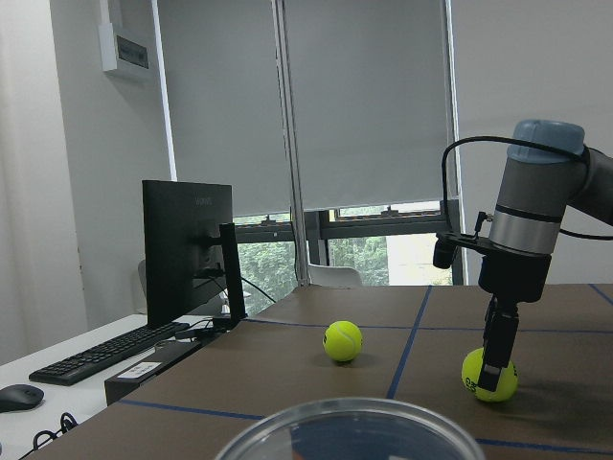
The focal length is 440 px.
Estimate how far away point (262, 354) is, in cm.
82.5
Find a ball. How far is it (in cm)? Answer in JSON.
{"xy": [343, 335], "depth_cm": 74.0}
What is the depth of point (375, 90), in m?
2.412
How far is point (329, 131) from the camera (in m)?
2.509
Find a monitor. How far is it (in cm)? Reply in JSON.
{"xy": [192, 264], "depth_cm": 110.5}
